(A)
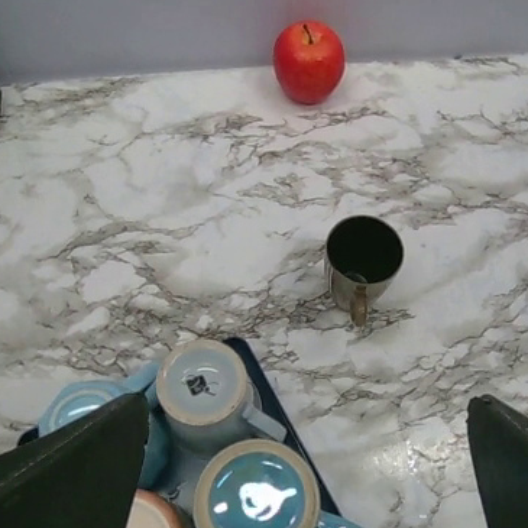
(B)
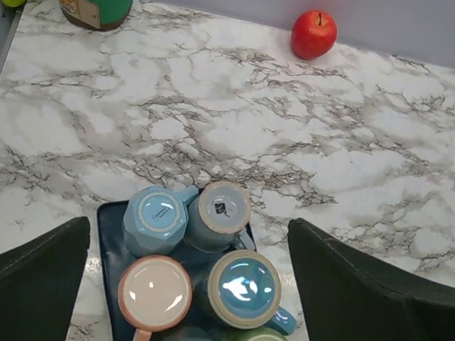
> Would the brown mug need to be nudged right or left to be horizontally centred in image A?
left
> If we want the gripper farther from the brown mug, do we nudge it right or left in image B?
right
